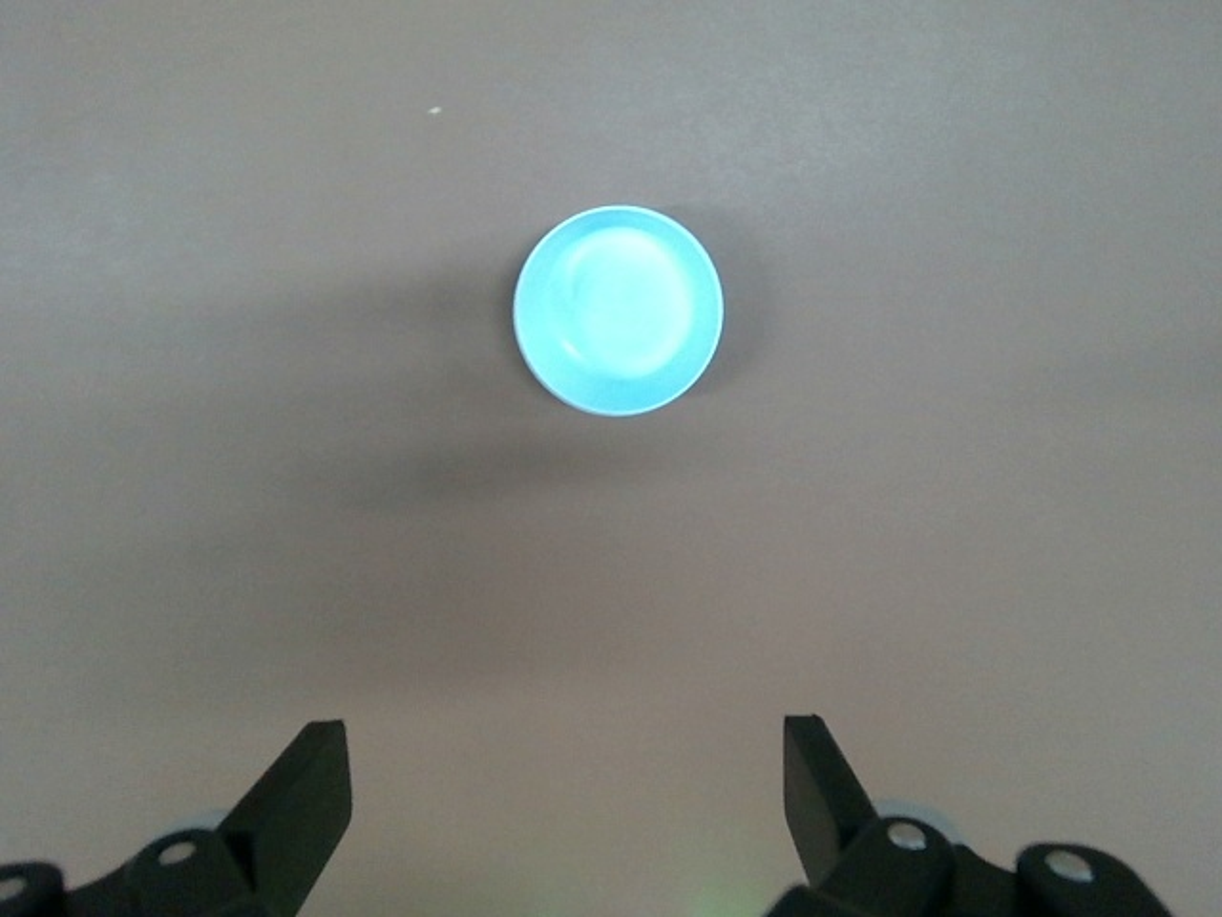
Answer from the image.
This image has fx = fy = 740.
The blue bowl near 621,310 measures twelve centimetres across.
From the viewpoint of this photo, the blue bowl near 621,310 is forty-six centimetres away.
